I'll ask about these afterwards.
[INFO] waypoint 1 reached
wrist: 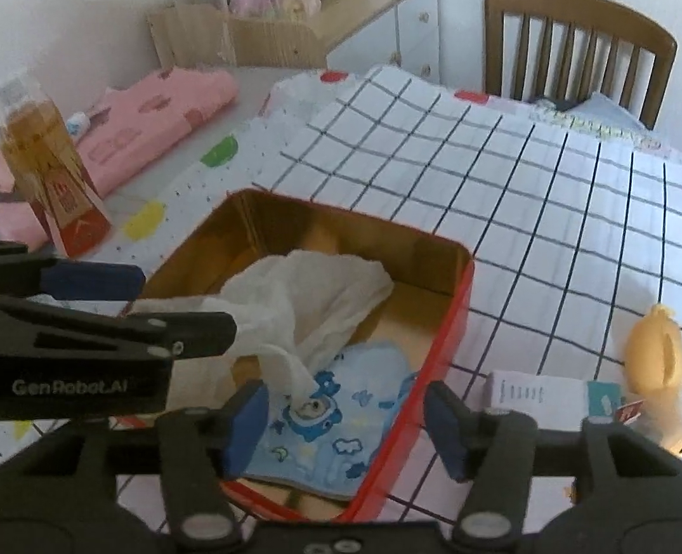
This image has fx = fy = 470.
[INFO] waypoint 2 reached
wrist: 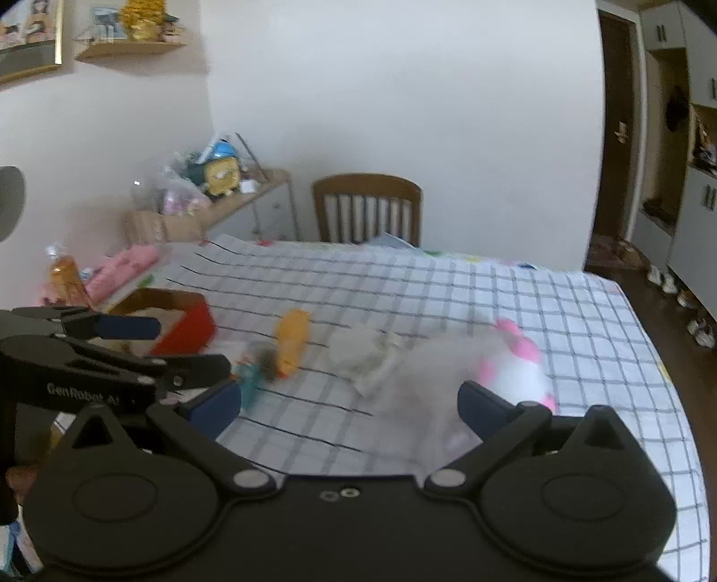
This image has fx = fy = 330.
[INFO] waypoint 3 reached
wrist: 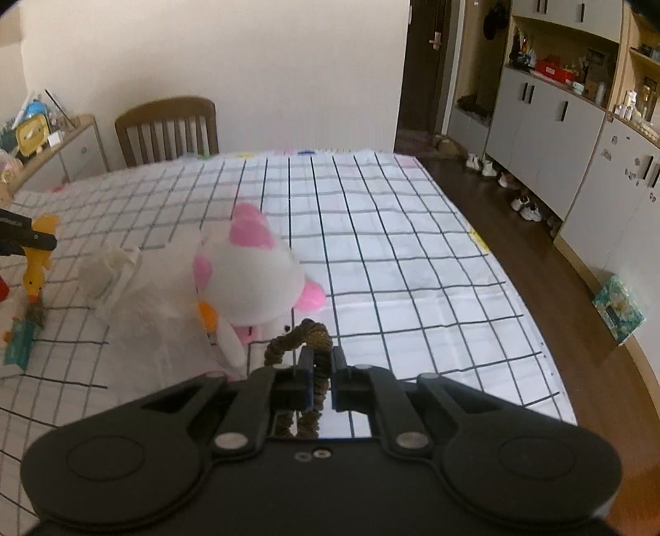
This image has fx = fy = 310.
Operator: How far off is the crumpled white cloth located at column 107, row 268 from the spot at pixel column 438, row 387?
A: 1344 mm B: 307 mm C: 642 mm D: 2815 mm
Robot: B
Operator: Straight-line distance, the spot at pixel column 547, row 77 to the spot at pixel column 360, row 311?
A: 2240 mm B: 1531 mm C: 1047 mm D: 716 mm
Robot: A
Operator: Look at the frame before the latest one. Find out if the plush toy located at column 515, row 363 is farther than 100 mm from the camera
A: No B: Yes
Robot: B
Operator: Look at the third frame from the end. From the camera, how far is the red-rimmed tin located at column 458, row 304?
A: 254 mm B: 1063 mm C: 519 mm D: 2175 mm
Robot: A
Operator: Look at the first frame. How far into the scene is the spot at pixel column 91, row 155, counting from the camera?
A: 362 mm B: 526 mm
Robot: B
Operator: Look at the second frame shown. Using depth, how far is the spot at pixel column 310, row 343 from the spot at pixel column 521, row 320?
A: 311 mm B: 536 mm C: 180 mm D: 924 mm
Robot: A
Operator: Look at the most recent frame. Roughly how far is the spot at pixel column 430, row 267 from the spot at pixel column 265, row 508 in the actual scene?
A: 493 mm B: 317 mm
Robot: B
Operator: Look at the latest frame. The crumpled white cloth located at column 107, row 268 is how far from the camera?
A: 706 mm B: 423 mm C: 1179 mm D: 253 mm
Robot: D
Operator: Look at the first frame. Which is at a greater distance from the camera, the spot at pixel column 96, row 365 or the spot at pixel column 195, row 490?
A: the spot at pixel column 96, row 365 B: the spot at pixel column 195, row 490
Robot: A
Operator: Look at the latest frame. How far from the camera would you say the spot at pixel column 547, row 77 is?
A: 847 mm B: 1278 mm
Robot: B
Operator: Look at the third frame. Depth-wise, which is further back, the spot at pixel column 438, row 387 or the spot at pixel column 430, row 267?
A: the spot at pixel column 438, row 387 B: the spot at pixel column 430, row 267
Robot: B
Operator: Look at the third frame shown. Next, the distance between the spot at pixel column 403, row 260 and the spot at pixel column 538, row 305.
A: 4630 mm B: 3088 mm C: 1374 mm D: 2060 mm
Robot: C
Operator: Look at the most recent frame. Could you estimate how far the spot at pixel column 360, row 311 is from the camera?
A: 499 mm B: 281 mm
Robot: B
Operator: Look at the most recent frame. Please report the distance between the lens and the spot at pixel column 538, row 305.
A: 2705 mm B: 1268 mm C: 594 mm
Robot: B
